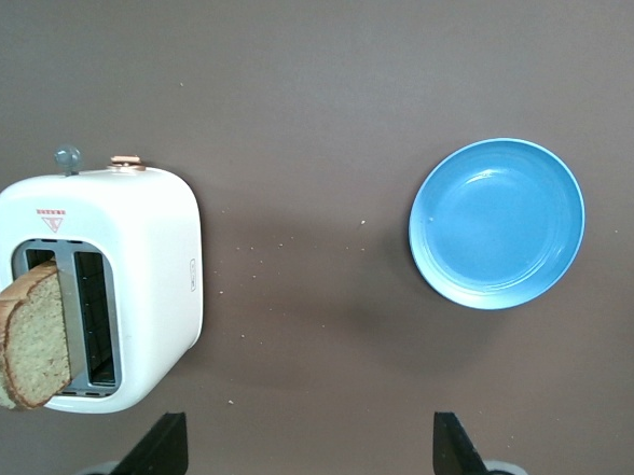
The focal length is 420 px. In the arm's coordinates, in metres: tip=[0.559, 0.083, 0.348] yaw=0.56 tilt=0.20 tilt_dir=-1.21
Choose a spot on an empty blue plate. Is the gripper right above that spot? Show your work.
Empty blue plate: at (496, 223)
Where the gripper would land: (340, 232)
Error right in the image ≈ 0.185 m
Error up in the image ≈ 0.009 m
Image right, in the arm's axes = (cos(yaw), sin(yaw)) = (cos(0.56), sin(0.56)) = (0.847, 0.531)
Image up, in the arm's axes = (-sin(yaw), cos(yaw)) = (-0.531, 0.847)
Move = error right × image right + error up × image up = 0.185 × (0.847, 0.531) + 0.009 × (-0.531, 0.847) = (0.152, 0.106) m
New position = tip + move = (0.559, 0.083) + (0.152, 0.106) = (0.711, 0.189) m
Length of the move = √(0.152² + 0.106²) = 0.185 m
Lined up (within 0.02 m)? 0.185 ≥ 0.02, so no
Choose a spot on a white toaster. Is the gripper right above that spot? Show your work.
White toaster: at (98, 292)
Where the gripper would land: (340, 232)
Error right in the image ≈ -0.219 m
Error up in the image ≈ -0.023 m
Image right, in the arm's axes = (cos(yaw), sin(yaw)) = (cos(0.56), sin(0.56)) = (0.847, 0.531)
Image up, in the arm's axes = (-sin(yaw), cos(yaw)) = (-0.531, 0.847)
Move = error right × image right + error up × image up = -0.219 × (0.847, 0.531) + (-0.023) × (-0.531, 0.847) = (-0.173, -0.136) m
New position = tip + move = (0.559, 0.083) + (-0.173, -0.136) = (0.386, -0.053) m
Length of the move = √((-0.173)² + (-0.136)²) = 0.220 m
Lined up (within 0.02 m)? 0.220 ≥ 0.02, so no
